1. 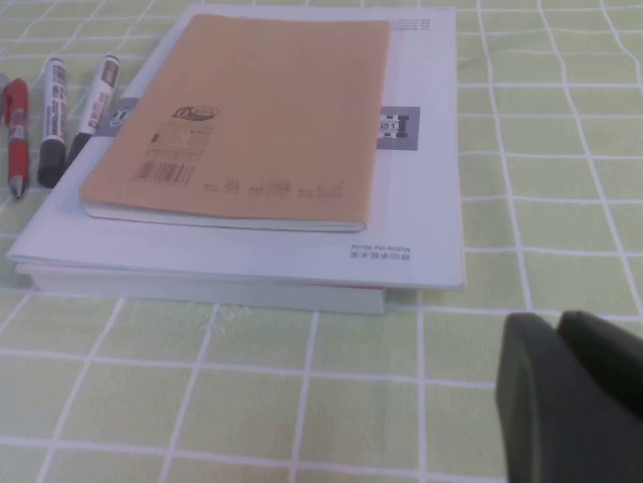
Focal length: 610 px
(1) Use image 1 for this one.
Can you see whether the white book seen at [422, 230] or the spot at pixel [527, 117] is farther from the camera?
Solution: Between the white book seen at [422, 230] and the spot at pixel [527, 117], the more distant from the lens is the spot at pixel [527, 117].
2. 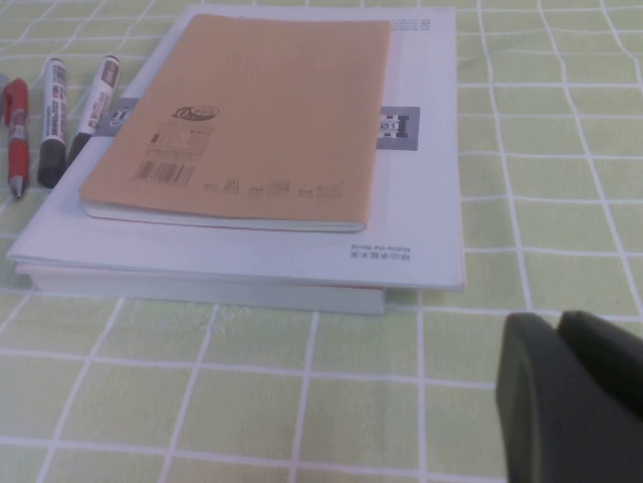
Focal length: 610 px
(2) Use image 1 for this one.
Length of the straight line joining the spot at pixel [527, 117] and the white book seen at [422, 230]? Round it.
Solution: The straight-line distance between the spot at pixel [527, 117] and the white book seen at [422, 230] is 6 inches.
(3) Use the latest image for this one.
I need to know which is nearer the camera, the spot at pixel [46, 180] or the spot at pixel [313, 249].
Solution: For the spot at pixel [46, 180] versus the spot at pixel [313, 249], closer to the camera is the spot at pixel [313, 249].
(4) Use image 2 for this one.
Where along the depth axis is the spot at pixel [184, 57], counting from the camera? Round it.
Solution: In camera coordinates, the spot at pixel [184, 57] has a depth of 16 inches.
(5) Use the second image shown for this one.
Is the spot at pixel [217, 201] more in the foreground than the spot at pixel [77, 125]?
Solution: yes
